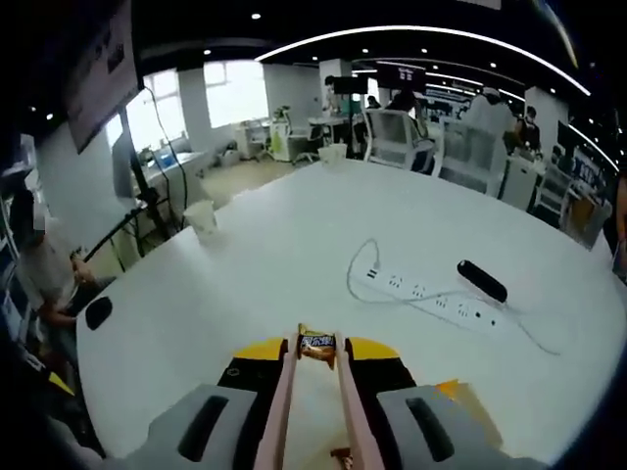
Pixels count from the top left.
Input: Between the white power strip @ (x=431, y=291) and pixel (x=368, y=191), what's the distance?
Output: Around 39.2 centimeters
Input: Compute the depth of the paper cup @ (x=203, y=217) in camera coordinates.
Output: Around 41.6 centimeters
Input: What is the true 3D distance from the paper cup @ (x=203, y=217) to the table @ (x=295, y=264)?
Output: Around 24.1 centimeters
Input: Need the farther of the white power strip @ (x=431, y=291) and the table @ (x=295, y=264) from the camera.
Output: The table
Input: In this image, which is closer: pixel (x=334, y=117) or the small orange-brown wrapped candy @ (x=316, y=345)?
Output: The small orange-brown wrapped candy @ (x=316, y=345)
